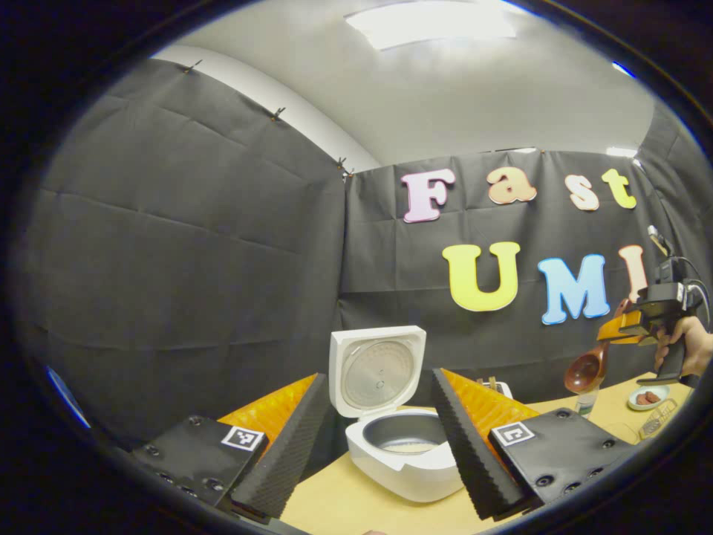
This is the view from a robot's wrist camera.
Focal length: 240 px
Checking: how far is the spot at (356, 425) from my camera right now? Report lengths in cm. 47.6 centimeters
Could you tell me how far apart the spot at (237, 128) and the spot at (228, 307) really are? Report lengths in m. 0.802 meters
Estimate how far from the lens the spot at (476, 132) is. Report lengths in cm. 211.0 centimeters
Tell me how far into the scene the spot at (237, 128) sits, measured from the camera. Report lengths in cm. 73.2 centimeters
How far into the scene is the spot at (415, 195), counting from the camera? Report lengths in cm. 121.9 centimeters
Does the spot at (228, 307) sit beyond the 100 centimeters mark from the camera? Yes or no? no
